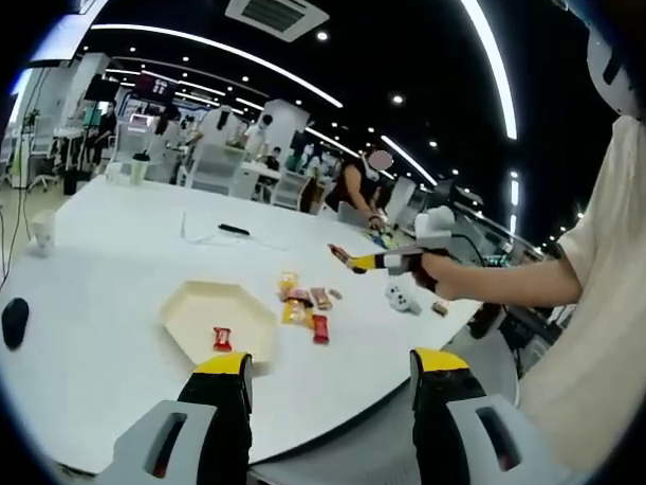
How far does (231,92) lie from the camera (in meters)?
4.789

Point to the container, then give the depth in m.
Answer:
(220, 319), 0.366 m

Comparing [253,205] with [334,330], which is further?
[253,205]

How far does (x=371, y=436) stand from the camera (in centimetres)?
25.7

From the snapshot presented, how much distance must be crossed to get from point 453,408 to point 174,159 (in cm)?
294.1

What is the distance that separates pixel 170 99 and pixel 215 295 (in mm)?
2866

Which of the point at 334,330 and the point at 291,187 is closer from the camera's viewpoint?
the point at 334,330

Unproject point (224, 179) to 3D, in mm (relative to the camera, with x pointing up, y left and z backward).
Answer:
(590, 916, -1894)

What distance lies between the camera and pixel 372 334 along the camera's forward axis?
530 millimetres

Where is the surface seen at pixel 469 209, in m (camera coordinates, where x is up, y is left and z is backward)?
(0.881, -3.754, -4.814)

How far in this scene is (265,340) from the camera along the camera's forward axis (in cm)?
36.3

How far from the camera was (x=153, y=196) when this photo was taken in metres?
0.727

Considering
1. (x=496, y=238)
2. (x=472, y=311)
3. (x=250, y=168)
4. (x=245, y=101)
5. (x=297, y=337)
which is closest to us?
(x=297, y=337)

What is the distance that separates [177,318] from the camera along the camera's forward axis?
31.2cm

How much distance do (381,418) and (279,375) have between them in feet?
0.664

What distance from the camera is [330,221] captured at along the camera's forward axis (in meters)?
1.625

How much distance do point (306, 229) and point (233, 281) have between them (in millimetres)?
699

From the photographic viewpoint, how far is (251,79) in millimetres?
4273
